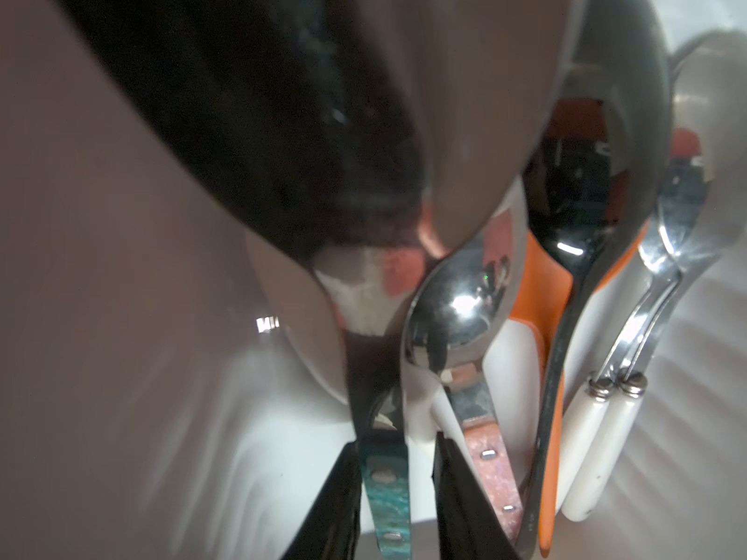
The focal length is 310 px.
In the wrist camera, up or down from the end effector centerline, how far is the teal-handled steel spoon at [385, 489], in millimeters? No need to be exact. Number only. Use signs: + is up.
=> -3
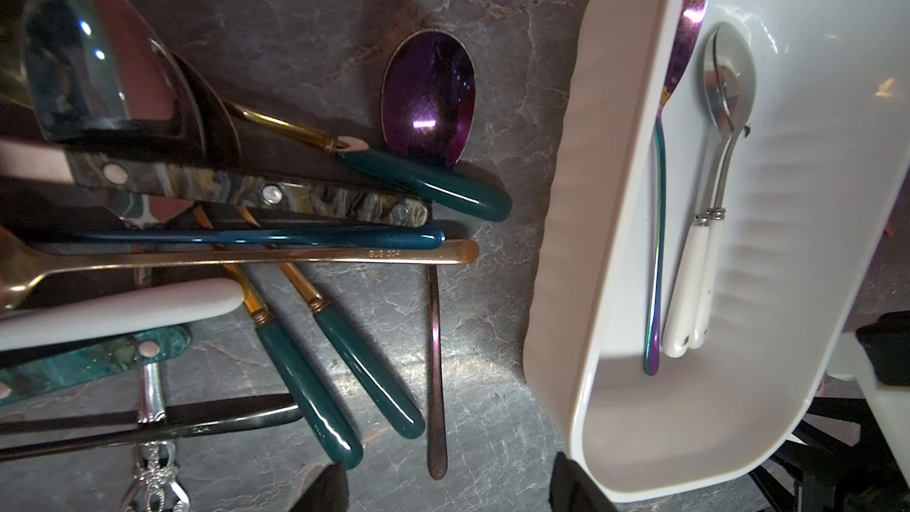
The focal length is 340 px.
In the wrist camera, up or down from the end effector centerline, how far is the rose-gold spoon handle at [285, 257], in millimeters? No need to be exact. Number only. Positive means up.
=> +37
